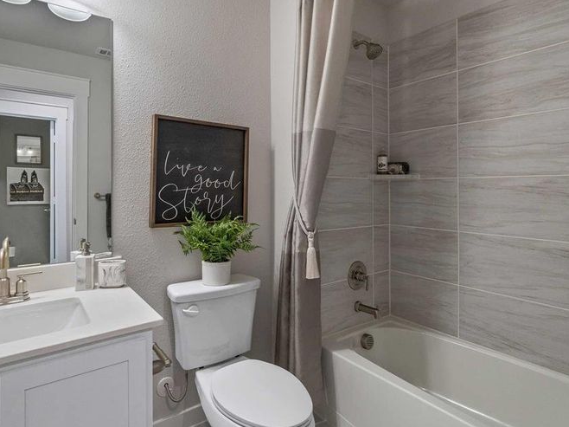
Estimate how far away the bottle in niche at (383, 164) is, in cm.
218.0
